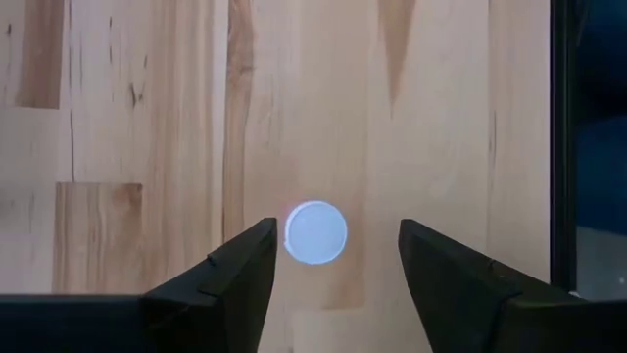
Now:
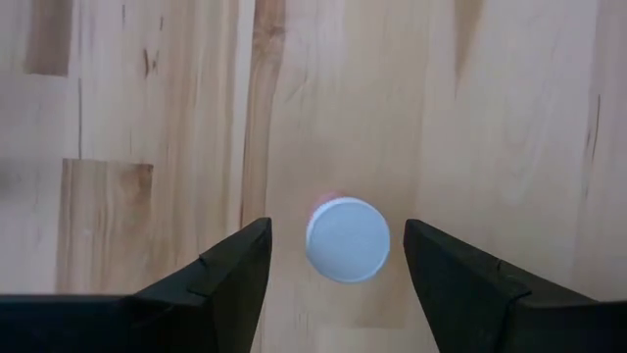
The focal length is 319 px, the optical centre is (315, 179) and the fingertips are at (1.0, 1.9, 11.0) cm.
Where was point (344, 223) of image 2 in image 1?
[313, 222]
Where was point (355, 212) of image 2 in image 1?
[320, 212]
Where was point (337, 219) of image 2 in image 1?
[307, 218]
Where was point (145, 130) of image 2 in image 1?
[134, 154]
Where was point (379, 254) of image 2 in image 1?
[339, 244]
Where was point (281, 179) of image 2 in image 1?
[256, 190]
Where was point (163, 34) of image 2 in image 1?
[147, 71]
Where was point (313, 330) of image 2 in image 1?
[289, 316]
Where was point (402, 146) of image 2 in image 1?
[352, 157]
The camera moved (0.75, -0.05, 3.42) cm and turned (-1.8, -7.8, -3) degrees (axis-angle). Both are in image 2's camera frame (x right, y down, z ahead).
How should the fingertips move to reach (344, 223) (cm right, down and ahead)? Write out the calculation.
In image 1: (313, 222)
Lens distortion: small
With the camera's turn undone = (313, 222) rotated by (1.8, 7.8, 3) degrees = (355, 213)
Parallax in x = 355 - 344 = 11 px
Pixels from centre = 355 - 315 = 40 px
Depth = (focal length * move right - pixels from centre * move ahead) / parallax = (319 * 0.75 - 40 * 3.42) / 11 = (239.25 - 136.8) / 11 = 102.45 / 11 = 9.3 cm
Right of the camera = (x - centre x) * depth / focal length = (344 - 315) * 9.3 / 319 = 0.8 cm
Down from the camera = (y - centre y) * depth / focal length = (223 - 179) * 9.3 / 319 = 1.3 cm
From the fingertips = (right, down, depth) - fingertips = (0.8, 1.3, 9.3) - (1.0, 1.9, 11.0) = (-0.2, -0.6, -1.7) cm
Between the fingers? maybe
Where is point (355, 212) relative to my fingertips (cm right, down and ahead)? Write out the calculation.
In image 1: (320, 212)
Lens distortion: small
With the camera's turn undone = (320, 212) rotated by (1.8, 7.8, 3) degrees = (362, 204)
Parallax in y = 204 - 212 = -8 px, too small to triangulate
Estimated depth ~ 10.0 cm
Right of the camera = (x - centre x) * depth / focal length = (355 - 315) * 10.0 / 319 = 1.3 cm
Down from the camera = (y - centre y) * depth / focal length = (212 - 179) * 10.0 / 319 = 1.0 cm
From the fingertips = (right, down, depth) - fingertips = (1.3, 1.0, 10.0) - (1.0, 1.9, 11.0) = (0.3, -0.9, -1.0) cm
Between the fingers? maybe
